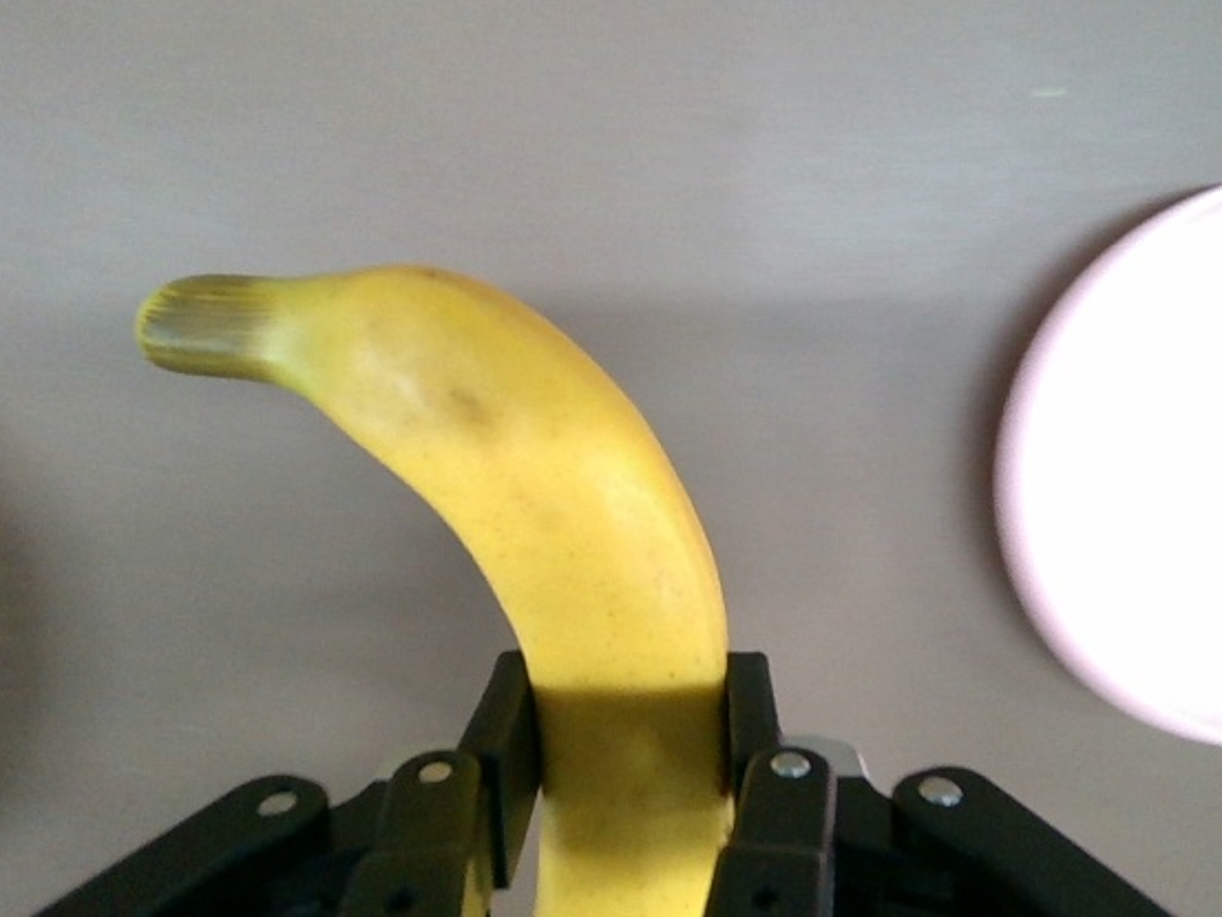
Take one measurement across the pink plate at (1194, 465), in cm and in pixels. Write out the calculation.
True span ~ 18.4 cm
Edges: (1193, 197), (1193, 736)
Span in the image = 736 - 197 = 539 px
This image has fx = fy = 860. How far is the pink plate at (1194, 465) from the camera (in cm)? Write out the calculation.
Depth = focal length * true span / span in the image = 860 * 18.4 / 539 = 29.4 cm
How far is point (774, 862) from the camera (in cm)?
9.0
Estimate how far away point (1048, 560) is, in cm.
29.3
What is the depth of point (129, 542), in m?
0.32
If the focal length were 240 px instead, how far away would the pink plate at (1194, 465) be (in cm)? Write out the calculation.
Depth = focal length * true span / span in the image = 240 * 18.4 / 539 = 8.2 cm
